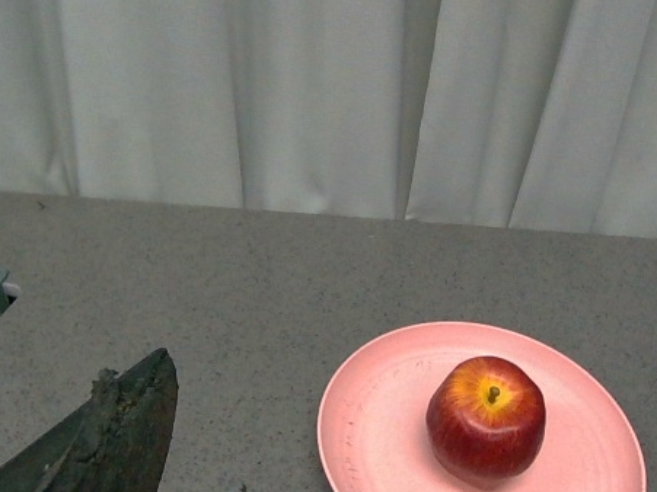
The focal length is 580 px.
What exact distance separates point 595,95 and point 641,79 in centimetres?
5.6

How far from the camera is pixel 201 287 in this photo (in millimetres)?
596

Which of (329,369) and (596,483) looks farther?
(329,369)

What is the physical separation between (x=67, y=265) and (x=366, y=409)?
372 millimetres

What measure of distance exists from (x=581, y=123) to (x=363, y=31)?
25.8 cm

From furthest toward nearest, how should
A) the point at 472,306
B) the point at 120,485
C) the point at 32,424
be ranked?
the point at 472,306
the point at 32,424
the point at 120,485

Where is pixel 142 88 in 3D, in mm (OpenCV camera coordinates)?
(-212, -180, 677)

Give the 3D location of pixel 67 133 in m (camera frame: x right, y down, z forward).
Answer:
(-0.322, -0.139, 0.738)

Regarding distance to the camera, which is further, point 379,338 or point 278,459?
point 379,338

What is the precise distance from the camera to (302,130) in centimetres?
68.7

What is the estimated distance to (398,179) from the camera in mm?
713

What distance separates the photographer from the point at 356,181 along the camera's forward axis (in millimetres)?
711

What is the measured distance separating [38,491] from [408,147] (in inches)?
25.75

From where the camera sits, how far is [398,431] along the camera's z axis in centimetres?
42.8

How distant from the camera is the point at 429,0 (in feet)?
1.98

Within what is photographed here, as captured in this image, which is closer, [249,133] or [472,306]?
[472,306]

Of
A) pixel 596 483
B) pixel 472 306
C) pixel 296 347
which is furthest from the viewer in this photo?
pixel 472 306

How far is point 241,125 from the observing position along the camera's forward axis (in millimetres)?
697

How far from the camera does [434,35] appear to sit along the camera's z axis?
0.62 meters

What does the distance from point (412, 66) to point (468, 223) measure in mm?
206

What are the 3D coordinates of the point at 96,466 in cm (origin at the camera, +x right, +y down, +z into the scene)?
(-2.9, 2.8, 7.4)

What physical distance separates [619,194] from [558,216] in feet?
0.25

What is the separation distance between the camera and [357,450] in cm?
41.0
